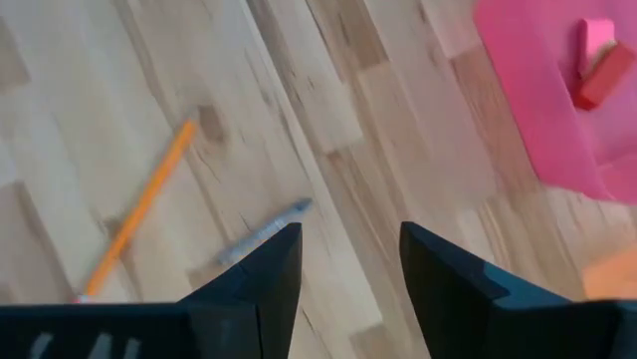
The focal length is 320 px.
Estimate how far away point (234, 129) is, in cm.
25.8
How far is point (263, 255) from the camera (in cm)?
7.9
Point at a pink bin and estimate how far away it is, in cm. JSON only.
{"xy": [571, 161], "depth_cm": 26.7}
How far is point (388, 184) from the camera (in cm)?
26.2
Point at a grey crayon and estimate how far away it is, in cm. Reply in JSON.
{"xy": [291, 214], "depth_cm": 26.0}
